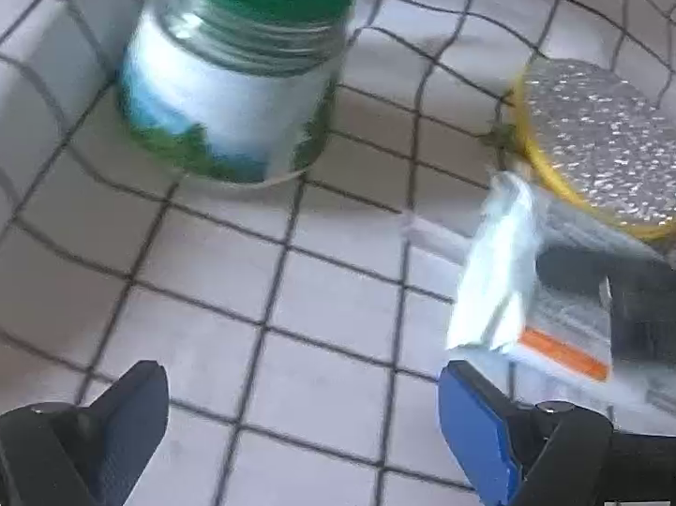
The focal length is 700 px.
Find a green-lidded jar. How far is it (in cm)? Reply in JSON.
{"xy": [233, 52], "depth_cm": 22.2}
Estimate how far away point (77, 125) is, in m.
0.250
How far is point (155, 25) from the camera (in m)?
0.231
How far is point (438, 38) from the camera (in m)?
0.358
